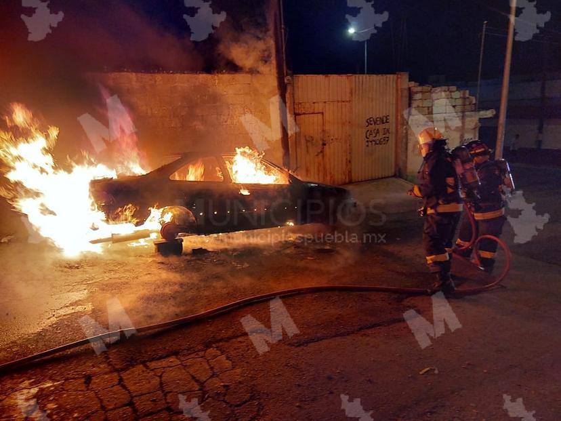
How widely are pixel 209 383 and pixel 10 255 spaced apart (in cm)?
497

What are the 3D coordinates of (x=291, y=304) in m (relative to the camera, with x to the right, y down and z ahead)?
(0.13, 1.08, 4.52)

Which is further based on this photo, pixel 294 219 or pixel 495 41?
pixel 495 41

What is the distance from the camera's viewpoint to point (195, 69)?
31.4 ft

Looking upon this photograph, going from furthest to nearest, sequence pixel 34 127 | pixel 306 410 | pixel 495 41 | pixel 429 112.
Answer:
1. pixel 495 41
2. pixel 429 112
3. pixel 34 127
4. pixel 306 410

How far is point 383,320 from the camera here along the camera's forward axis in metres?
4.17

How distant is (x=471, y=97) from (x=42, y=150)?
11.8 m

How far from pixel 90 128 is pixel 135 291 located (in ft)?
16.0

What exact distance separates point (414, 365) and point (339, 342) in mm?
708

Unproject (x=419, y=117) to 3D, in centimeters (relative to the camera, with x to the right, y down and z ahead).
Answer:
(422, -282, 1191)

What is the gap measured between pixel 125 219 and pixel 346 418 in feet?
14.0

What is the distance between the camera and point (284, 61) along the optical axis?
9.84 metres

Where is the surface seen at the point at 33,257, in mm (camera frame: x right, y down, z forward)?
(-3899, 738, 6195)

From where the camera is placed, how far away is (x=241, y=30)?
968cm

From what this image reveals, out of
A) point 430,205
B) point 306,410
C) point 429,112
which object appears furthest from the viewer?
point 429,112

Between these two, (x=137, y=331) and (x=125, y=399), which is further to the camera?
(x=137, y=331)

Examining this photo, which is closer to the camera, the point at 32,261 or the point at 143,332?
the point at 143,332

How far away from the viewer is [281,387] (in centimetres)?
311

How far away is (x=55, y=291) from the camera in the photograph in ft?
16.2

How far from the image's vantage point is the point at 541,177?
46.1 feet

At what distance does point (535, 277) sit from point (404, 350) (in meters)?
2.77

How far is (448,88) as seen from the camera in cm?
1180

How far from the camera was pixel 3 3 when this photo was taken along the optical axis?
7.91 meters
